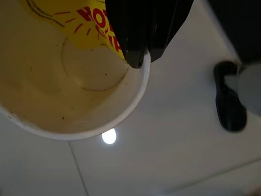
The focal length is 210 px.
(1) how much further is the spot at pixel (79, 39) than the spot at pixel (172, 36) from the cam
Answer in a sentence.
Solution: It's 6.7 cm deeper.
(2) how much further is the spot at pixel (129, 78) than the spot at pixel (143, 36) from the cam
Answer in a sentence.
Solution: It's 5.5 cm deeper.
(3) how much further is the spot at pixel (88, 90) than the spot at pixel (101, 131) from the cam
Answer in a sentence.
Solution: It's 7.1 cm deeper.
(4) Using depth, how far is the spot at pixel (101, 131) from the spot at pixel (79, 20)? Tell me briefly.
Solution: Estimated: 7.3 cm.
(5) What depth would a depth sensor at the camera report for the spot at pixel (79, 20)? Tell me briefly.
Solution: Depth: 12.4 cm.
